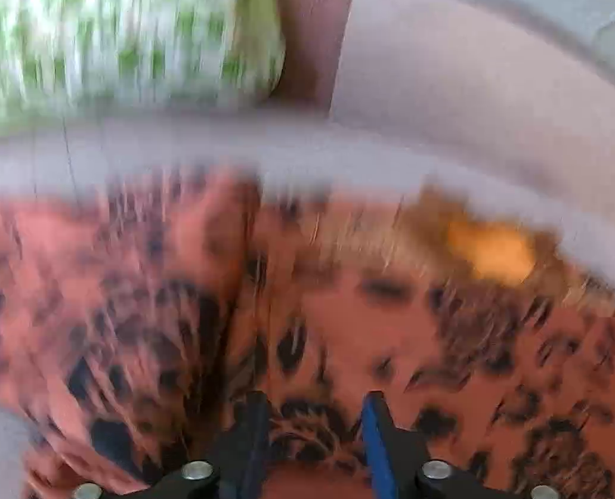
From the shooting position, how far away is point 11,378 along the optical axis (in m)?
0.11

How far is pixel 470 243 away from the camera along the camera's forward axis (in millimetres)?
230

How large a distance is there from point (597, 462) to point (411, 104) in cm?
39.0

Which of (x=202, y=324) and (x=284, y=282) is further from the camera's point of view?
(x=284, y=282)

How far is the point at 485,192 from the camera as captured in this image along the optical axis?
0.35 metres

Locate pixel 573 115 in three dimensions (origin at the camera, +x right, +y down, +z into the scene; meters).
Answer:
(0.355, -0.200, 0.380)

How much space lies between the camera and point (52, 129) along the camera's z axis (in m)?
0.29

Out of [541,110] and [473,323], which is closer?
[473,323]

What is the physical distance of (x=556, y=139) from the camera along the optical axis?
0.40 m

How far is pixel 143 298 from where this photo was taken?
0.12m

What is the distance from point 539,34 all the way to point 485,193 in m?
0.26

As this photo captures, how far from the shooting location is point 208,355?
12.9cm

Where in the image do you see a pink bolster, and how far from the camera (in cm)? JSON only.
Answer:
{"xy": [481, 95], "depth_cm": 38.3}

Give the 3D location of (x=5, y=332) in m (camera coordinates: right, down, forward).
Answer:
(-0.144, 0.032, 0.127)

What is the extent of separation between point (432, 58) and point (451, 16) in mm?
66

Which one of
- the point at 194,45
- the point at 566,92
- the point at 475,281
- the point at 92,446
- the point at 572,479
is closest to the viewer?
the point at 92,446

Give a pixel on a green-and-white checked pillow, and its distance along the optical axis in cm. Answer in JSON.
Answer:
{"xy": [87, 35], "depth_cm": 23.4}

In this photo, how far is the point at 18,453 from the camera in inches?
4.23

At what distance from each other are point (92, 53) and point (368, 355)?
31.7 cm
